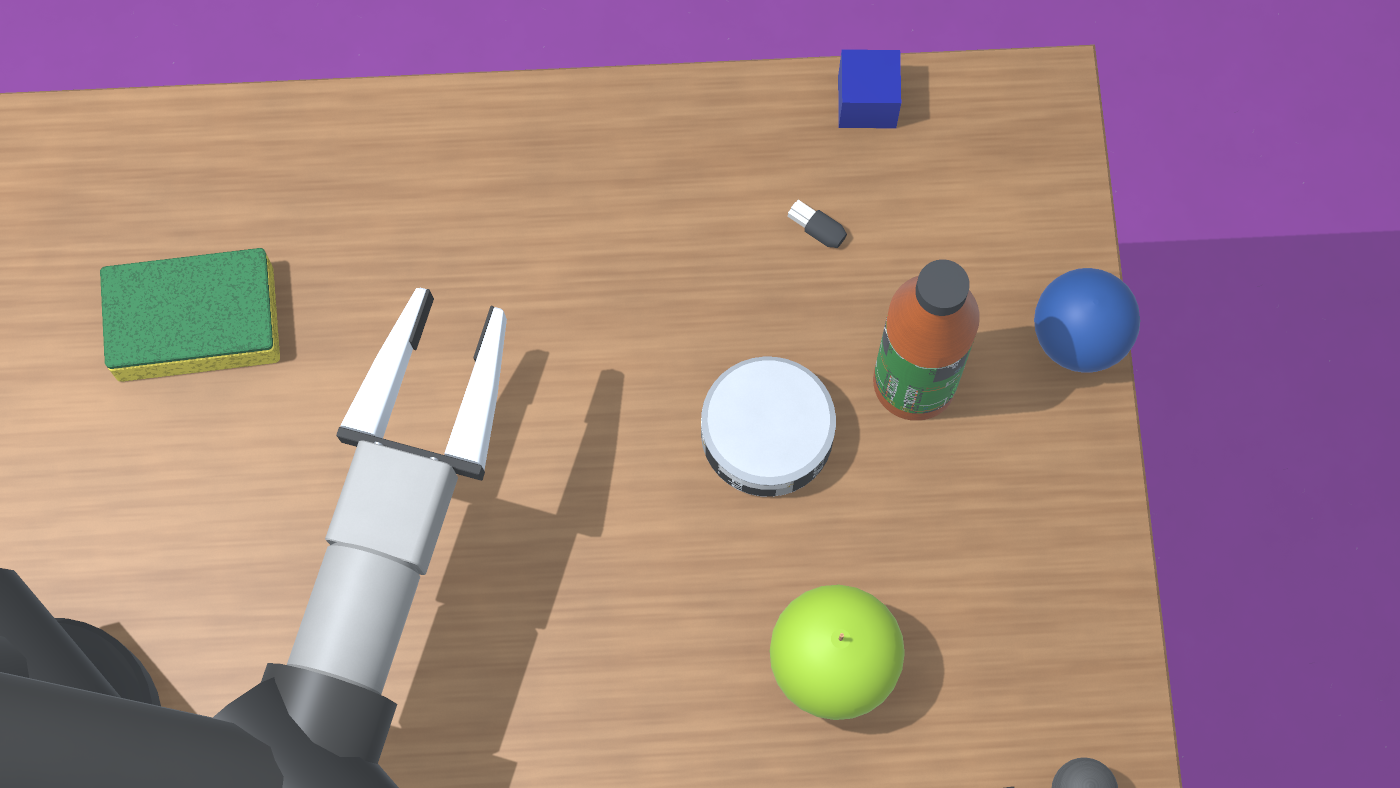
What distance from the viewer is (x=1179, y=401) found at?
2.166 metres

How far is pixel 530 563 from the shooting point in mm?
1416

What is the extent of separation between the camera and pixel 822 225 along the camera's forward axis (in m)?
1.475

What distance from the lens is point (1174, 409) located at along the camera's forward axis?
2.164 meters

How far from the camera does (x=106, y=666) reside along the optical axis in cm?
135.9

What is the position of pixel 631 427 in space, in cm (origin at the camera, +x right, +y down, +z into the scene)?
(-4.4, 2.2, 144.4)

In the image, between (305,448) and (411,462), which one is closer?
(411,462)

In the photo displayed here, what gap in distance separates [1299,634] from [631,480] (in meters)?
0.911

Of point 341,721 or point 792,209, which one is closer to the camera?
point 341,721

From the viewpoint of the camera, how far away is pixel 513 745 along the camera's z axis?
1380mm

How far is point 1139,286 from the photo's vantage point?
2.204 meters

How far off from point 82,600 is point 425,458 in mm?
278

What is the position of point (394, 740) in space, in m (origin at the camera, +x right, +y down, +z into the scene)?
(-0.188, 0.213, 1.380)

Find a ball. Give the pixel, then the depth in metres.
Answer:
[1087,320], 1.400 metres

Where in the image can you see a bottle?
(926, 342)

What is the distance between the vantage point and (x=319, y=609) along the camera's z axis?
1.251 m

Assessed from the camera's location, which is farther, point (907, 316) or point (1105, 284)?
point (1105, 284)

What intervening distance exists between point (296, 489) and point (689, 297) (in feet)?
0.927

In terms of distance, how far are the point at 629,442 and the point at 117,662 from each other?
344 millimetres
